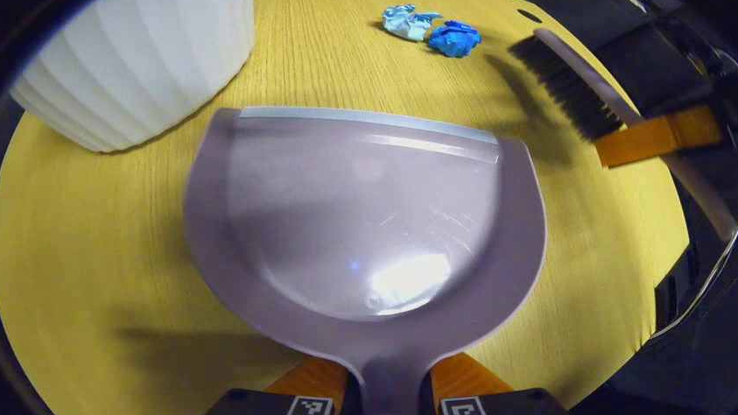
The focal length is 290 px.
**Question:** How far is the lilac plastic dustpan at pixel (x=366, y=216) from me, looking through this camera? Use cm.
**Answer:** About 16 centimeters.

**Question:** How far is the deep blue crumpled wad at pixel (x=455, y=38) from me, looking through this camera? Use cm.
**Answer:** About 22 centimeters.

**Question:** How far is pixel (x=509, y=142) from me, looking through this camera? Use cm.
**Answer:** About 18 centimeters.

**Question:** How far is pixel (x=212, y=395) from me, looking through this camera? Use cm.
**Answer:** About 12 centimeters.

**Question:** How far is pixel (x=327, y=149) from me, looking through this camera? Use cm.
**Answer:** About 17 centimeters.

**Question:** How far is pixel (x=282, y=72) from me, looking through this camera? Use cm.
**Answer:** About 20 centimeters.

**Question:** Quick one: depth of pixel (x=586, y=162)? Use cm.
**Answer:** Somewhere near 24 centimeters.

